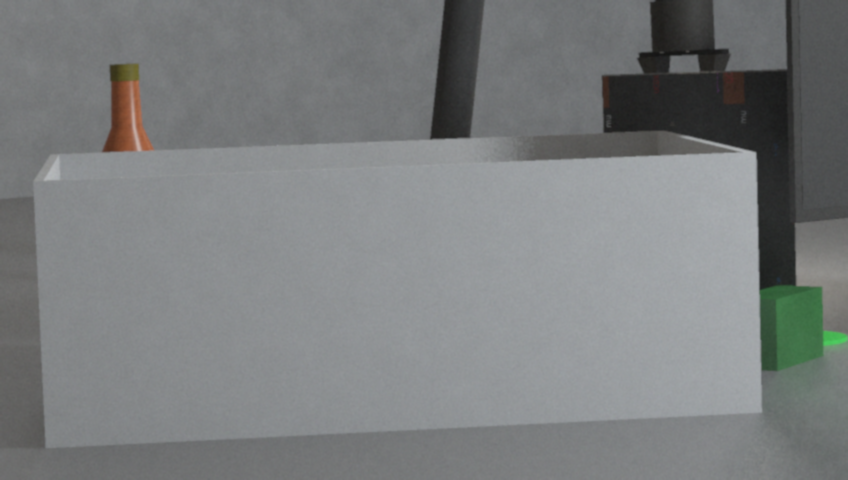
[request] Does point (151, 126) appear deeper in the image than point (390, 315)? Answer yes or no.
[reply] yes
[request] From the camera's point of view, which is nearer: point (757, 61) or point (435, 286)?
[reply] point (435, 286)
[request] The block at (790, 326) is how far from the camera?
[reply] about 251 cm
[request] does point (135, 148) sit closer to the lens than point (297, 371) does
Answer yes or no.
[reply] no
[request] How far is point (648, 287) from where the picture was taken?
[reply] about 223 cm
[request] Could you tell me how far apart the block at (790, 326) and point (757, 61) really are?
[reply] about 363 cm
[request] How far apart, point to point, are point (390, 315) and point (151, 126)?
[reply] about 314 cm
